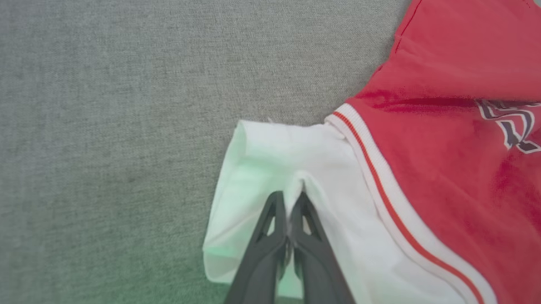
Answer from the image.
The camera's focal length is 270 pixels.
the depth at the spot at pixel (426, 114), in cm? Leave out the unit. 15.4
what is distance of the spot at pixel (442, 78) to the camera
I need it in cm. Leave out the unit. 15.7
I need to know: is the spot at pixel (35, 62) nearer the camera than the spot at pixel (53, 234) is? no
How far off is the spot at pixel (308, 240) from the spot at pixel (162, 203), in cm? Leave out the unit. 7.1
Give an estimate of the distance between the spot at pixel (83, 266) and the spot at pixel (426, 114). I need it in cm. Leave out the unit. 18.3
